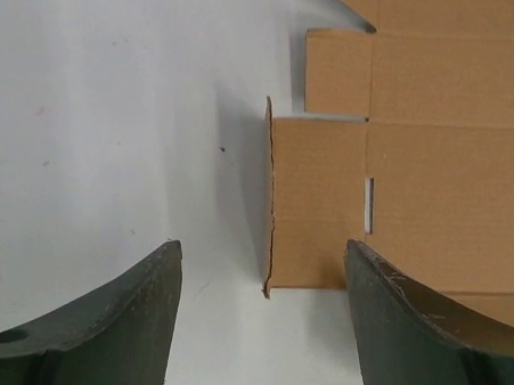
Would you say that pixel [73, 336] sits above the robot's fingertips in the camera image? no
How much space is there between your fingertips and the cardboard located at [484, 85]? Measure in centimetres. 16.4 cm
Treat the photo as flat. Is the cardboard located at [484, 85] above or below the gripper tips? above
